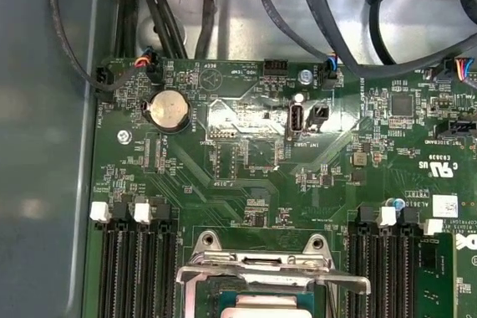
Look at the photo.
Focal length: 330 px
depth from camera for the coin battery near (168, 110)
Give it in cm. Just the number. 17.0
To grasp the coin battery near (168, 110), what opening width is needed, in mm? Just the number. 22
